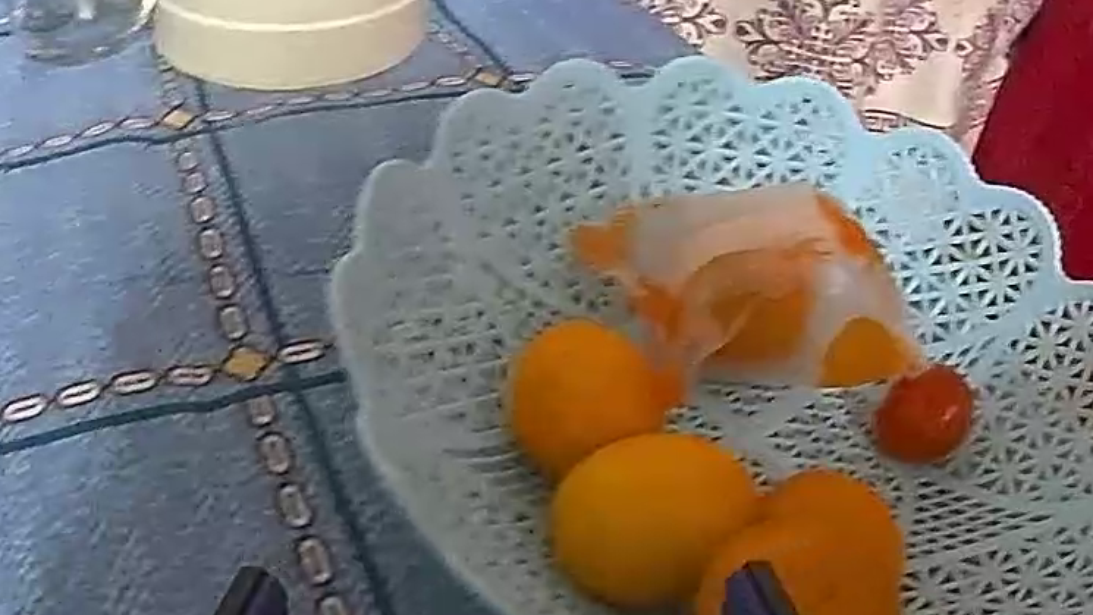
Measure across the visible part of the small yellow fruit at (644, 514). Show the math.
Real span ~ 4.0 cm
Endpoints: (585, 590), (705, 438)
Span in the image = sqrt((705 - 585)**2 + (590 - 438)**2) = 194 px
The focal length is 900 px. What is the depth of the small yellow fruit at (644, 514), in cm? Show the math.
Depth = focal length * real span / span in the image = 900 * 4.0 / 194 = 18.6 cm
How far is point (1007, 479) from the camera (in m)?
0.219
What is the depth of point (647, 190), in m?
0.277
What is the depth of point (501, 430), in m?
0.222
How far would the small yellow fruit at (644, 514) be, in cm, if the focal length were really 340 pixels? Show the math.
Depth = focal length * real span / span in the image = 340 * 4.0 / 194 = 7.0 cm
